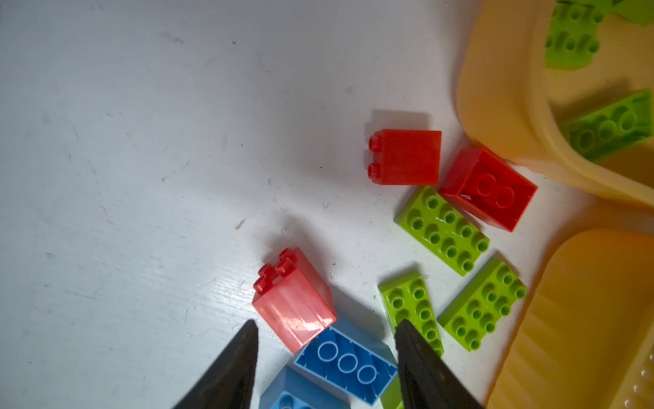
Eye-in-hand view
If this image were displayed normally, would the part of the yellow tray at <580, 357> show up on the right or left half?
right
In standard image coordinates, where y grows downward, which of the blue brick at <346, 357> or the green brick at <427, 217> has the smaller y value?
the green brick
